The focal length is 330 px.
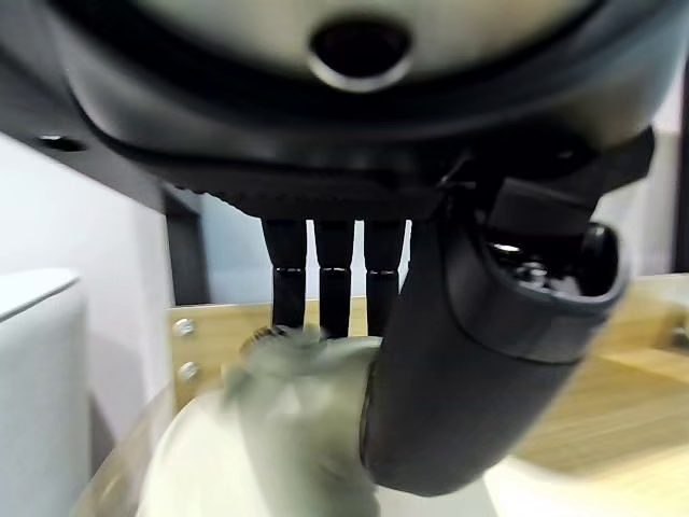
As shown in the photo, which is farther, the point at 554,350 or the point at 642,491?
the point at 642,491

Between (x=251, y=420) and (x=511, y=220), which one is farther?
(x=251, y=420)

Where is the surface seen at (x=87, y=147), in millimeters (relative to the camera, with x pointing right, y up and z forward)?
(-99, 45, 120)

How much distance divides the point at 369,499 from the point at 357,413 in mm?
34

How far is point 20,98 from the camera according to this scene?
7.4 centimetres

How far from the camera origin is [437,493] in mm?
87

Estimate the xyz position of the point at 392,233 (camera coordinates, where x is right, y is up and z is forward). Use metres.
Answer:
(0.014, 0.016, 0.140)

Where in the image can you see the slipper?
(269, 441)

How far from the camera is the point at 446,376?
6.4cm

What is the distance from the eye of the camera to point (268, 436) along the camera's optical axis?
0.114m

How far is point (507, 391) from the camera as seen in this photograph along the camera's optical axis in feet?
0.206

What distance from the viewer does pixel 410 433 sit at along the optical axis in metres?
0.076

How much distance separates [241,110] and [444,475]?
8.9 cm

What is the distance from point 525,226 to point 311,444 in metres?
0.092

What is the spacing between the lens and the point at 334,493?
10.5 cm

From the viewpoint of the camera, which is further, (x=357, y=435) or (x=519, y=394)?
(x=357, y=435)

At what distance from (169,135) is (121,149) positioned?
0.012 meters

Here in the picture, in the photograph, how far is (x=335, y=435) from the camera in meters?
0.102
